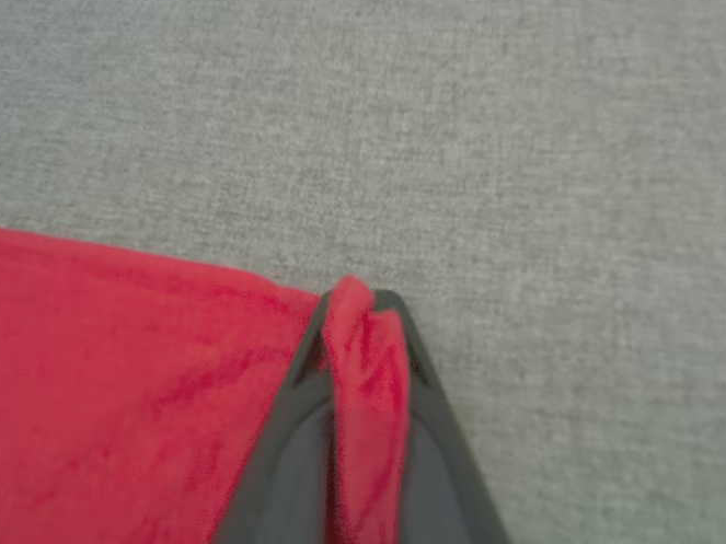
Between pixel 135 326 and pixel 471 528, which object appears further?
pixel 135 326

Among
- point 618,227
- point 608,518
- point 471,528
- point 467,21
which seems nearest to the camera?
point 471,528

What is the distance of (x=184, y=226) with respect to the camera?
0.348ft

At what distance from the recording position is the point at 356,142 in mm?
113

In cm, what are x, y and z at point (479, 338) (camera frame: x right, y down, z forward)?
(2.0, 1.2, 9.4)

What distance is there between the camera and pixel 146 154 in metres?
0.12

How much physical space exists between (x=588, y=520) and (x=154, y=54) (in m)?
0.13

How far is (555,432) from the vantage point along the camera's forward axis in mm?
87

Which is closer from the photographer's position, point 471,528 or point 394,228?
point 471,528

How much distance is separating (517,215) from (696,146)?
4.2 centimetres

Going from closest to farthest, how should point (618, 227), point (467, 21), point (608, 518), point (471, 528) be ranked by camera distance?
point (471, 528) → point (608, 518) → point (618, 227) → point (467, 21)

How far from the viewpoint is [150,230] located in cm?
10.6

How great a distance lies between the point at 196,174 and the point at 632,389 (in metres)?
0.09

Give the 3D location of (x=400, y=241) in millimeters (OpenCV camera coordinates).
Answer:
(7, -6, 103)

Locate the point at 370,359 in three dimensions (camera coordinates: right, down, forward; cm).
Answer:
(0.1, 1.3, 7.9)

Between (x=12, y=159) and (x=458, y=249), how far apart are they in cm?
9.8

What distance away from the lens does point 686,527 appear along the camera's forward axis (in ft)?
0.26

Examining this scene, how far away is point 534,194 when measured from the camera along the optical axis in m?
0.11

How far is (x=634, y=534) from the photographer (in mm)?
80

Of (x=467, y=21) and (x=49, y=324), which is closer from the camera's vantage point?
(x=49, y=324)

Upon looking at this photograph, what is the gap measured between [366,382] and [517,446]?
30 mm

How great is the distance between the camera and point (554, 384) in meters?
0.09
